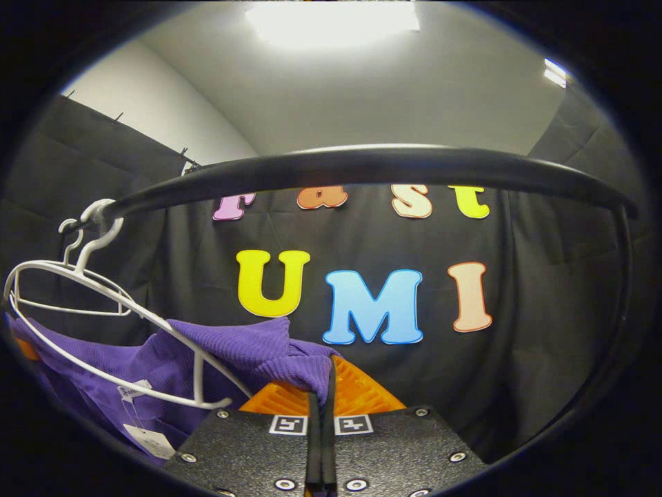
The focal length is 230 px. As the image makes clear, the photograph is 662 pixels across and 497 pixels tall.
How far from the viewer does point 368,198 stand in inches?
42.12

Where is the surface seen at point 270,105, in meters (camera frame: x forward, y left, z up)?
(2.244, 0.760, 2.132)

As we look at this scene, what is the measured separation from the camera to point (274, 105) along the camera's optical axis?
7.388 feet

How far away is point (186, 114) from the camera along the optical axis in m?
1.574

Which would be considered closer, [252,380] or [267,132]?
[252,380]

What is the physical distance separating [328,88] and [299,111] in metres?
0.585

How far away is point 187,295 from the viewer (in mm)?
910

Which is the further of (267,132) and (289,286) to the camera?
(267,132)

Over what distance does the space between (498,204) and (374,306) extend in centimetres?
85.7

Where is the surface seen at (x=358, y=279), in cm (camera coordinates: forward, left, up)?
(89.9, -11.3, -14.4)

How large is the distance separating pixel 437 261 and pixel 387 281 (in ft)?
0.794

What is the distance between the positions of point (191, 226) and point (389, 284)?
110.0 cm

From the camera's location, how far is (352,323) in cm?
82.0

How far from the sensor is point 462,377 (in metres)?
0.656

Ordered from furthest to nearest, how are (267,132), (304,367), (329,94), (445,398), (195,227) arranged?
(267,132), (329,94), (195,227), (445,398), (304,367)

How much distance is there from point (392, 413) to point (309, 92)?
2984 mm

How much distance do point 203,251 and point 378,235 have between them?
889 millimetres

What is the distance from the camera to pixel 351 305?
850 millimetres

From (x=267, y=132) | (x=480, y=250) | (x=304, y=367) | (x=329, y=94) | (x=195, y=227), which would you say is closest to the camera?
(x=304, y=367)

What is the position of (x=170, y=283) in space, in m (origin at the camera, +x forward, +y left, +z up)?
(0.917, 0.831, -0.201)

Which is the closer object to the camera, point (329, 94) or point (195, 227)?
point (195, 227)

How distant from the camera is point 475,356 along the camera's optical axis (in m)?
0.675

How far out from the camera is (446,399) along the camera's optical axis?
631 millimetres
